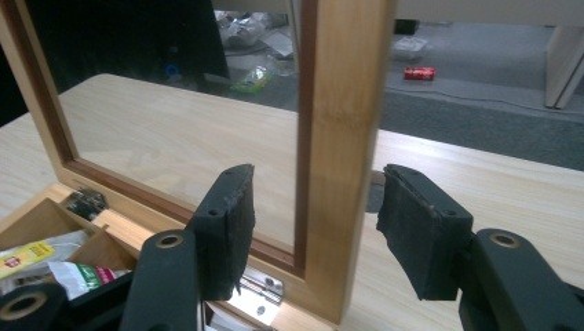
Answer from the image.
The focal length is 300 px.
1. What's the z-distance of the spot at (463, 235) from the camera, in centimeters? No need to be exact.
Roughly 7 centimeters.
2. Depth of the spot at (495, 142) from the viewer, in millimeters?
1149 millimeters.
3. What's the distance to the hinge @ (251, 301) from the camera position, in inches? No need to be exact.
About 6 inches from the camera.
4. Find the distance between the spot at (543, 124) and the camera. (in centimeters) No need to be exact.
Estimated at 118 centimeters.
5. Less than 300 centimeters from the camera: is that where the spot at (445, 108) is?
yes
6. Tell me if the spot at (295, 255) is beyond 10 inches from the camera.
no
